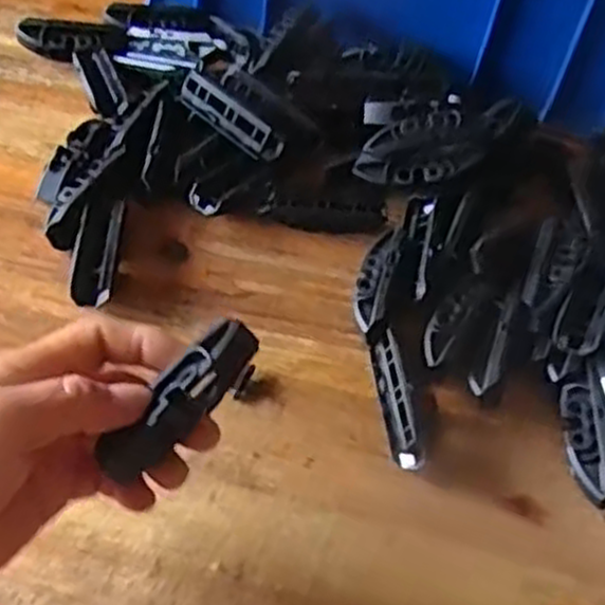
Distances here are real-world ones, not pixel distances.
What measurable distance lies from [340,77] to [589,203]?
0.539ft

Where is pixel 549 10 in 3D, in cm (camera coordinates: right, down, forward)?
(14.6, -17.3, 49.7)

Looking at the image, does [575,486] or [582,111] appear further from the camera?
[582,111]

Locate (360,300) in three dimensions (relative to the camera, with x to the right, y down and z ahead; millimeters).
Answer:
(29, -1, 423)

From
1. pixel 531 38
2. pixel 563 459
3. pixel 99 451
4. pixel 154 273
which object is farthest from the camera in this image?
pixel 531 38

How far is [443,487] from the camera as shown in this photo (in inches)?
14.97

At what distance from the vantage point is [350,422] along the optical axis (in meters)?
0.399

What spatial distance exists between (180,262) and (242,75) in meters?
0.132

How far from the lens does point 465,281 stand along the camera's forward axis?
0.432 meters

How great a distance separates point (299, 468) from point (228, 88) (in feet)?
0.772

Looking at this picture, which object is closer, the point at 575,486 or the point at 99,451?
the point at 99,451

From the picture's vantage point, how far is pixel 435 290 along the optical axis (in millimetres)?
429

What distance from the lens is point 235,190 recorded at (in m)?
0.463

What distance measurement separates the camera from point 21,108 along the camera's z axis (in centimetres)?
51.6

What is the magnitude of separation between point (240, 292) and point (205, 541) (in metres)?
0.137

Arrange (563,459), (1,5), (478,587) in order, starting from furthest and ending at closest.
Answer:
1. (1,5)
2. (563,459)
3. (478,587)

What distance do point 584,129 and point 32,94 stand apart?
35.4cm

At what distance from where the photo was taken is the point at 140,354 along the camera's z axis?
31.6cm

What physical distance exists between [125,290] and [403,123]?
7.20 inches

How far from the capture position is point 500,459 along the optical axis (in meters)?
0.392

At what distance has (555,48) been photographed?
1.677 feet

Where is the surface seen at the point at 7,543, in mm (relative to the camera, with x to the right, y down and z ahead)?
(-106, 86, 296)

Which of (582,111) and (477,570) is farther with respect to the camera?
(582,111)
